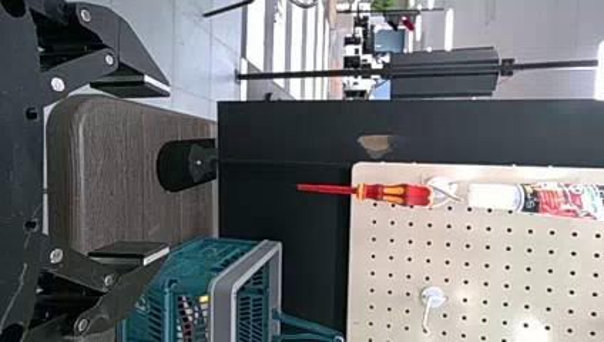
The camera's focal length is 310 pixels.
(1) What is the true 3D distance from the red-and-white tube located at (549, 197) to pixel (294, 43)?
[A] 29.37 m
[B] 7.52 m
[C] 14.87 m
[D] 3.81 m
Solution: [D]
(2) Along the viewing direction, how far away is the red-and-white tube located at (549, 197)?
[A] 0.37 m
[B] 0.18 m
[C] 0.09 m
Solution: [A]
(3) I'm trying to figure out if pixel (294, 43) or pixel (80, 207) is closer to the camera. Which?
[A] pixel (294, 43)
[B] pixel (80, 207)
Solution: [B]
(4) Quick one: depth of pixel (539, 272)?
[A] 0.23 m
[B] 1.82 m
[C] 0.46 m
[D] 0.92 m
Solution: [C]
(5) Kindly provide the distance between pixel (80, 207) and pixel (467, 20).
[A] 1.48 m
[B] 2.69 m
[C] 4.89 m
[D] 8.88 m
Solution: [C]
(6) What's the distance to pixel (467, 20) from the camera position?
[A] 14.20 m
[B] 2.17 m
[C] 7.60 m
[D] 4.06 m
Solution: [D]
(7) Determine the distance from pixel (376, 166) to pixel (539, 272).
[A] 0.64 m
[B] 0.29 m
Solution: [B]
